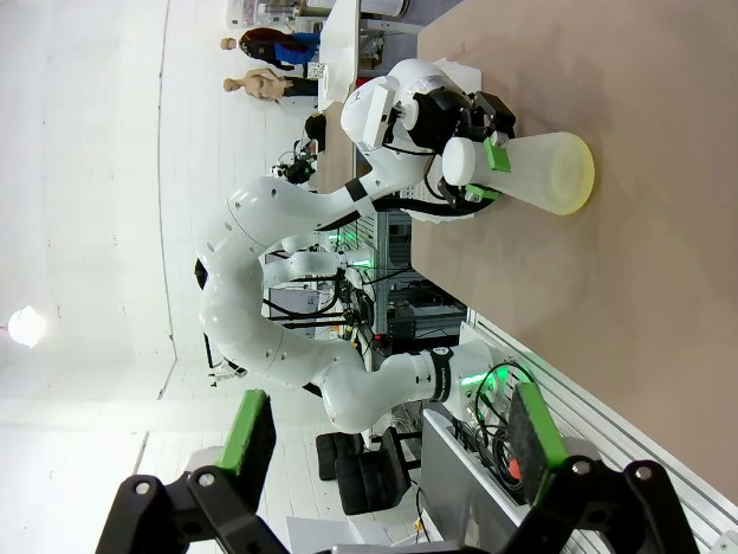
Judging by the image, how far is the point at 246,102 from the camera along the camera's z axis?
11.944 ft

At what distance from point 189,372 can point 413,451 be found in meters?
2.438

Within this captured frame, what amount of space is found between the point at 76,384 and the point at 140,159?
232.9 centimetres

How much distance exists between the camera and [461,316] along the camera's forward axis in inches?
92.39

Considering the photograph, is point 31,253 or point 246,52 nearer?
point 246,52

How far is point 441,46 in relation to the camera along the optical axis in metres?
0.804

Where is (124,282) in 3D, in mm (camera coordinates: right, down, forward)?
(-2401, 44, 3766)

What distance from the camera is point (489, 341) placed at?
974mm

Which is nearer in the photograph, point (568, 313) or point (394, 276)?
point (568, 313)

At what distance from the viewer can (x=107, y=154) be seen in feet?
11.230

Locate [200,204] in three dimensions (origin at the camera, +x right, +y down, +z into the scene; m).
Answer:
(-1.576, -0.684, 3.784)

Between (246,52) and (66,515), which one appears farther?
(246,52)

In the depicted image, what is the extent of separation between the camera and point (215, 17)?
3363mm

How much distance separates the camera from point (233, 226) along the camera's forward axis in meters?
0.668

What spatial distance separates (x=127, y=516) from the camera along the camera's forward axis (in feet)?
0.247

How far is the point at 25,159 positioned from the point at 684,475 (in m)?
4.933

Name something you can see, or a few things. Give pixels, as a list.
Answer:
- flask (548,172)

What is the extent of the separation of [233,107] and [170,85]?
652 mm
